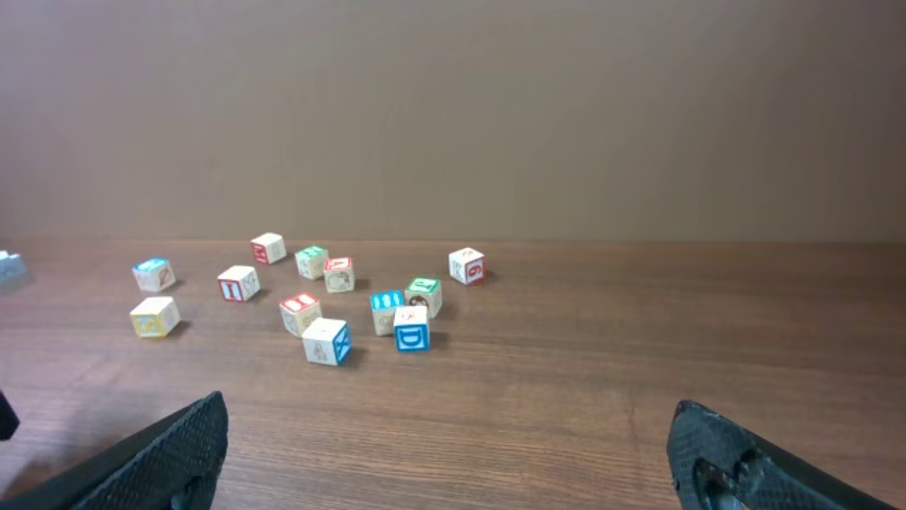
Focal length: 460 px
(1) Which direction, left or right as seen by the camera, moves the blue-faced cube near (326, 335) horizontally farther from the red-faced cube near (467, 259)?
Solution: left
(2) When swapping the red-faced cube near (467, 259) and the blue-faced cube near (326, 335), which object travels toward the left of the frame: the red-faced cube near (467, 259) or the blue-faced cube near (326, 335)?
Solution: the red-faced cube
